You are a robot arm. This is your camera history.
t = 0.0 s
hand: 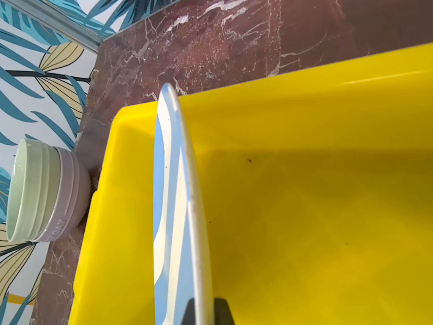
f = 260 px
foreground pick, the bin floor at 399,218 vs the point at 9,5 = bin floor at 399,218
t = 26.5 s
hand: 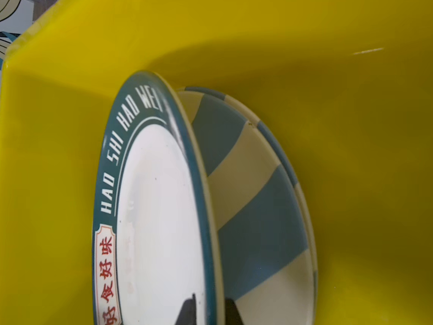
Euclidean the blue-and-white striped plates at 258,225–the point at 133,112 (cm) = 10
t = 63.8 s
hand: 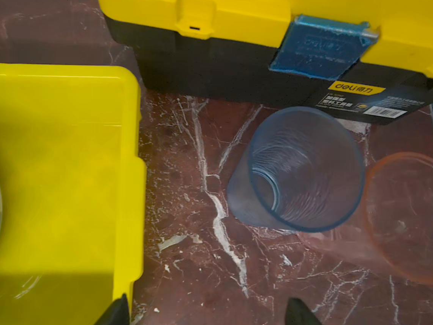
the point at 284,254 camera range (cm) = 30
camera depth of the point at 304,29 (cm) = 19
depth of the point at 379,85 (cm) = 27
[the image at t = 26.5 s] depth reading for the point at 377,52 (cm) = 12
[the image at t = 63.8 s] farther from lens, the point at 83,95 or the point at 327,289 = point at 327,289
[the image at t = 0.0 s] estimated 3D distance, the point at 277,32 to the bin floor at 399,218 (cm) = 20
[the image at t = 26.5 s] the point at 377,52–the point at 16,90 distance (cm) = 23
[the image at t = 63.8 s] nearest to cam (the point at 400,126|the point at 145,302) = point at 145,302
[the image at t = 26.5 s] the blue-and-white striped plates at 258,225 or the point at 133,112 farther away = point at 133,112
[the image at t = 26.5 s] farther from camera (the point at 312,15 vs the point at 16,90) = point at 16,90
